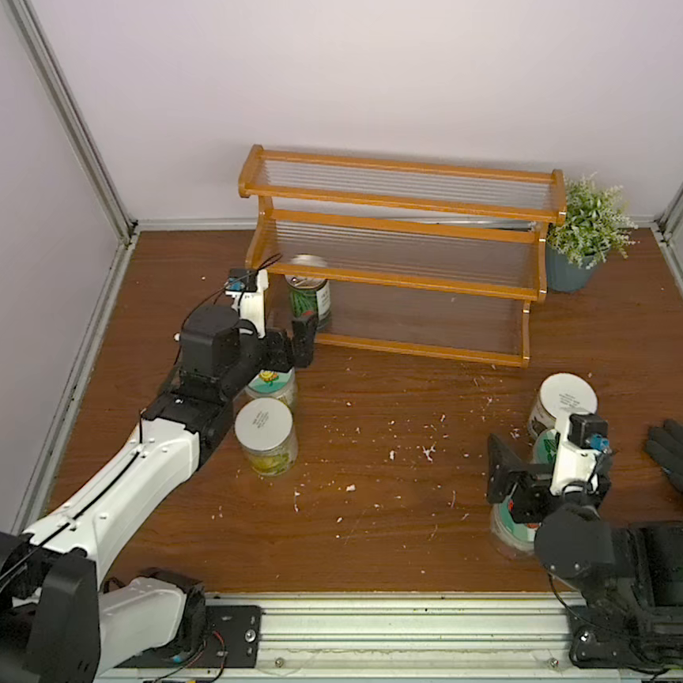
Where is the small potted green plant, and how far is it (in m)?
(597, 228), 0.981 m
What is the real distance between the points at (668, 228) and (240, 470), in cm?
100.8
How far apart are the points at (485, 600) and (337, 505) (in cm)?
24.1
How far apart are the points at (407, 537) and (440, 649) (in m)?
0.141
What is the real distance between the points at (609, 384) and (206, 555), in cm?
70.1
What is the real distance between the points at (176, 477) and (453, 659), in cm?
45.1
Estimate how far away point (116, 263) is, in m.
1.246
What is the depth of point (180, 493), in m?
0.873
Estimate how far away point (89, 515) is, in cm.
47.3
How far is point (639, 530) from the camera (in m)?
0.547
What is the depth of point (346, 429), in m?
0.939
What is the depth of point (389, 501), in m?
0.863
